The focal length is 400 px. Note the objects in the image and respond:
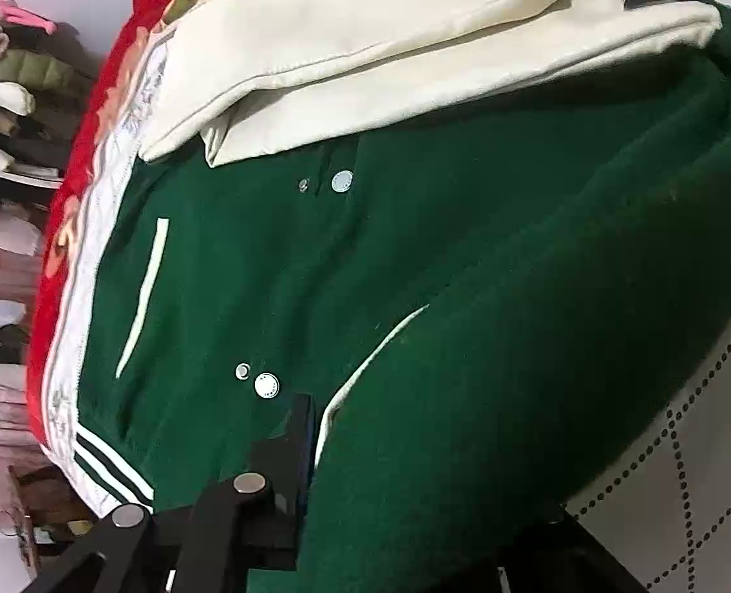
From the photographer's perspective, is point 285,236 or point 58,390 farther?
point 58,390

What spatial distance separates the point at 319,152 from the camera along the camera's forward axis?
0.228 m

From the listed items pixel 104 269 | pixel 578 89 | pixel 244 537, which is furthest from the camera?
pixel 104 269

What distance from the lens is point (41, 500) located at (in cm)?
111.3

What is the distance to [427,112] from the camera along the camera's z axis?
7.55 inches

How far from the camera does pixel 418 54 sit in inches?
7.76

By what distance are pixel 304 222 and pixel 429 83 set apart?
10.5cm

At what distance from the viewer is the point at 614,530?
11.0cm

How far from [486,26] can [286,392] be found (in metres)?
0.223

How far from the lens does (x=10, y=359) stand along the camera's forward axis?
1.258 metres

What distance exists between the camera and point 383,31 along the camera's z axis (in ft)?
0.671

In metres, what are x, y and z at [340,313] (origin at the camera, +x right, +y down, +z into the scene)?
(-0.012, 0.008, 0.191)

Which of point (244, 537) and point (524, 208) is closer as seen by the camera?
point (244, 537)

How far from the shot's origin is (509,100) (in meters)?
0.173

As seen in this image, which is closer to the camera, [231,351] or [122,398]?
[231,351]

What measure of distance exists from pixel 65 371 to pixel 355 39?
0.529 meters

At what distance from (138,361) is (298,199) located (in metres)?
0.187

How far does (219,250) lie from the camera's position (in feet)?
0.823

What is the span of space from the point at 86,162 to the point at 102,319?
1.306 ft

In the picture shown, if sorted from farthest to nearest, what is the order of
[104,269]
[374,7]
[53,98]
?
[53,98]
[104,269]
[374,7]

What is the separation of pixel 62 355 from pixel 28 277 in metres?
1.215

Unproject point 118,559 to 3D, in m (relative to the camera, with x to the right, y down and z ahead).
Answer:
(-0.042, 0.046, 0.048)

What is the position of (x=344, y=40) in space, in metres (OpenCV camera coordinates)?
(-0.010, -0.166, 0.220)
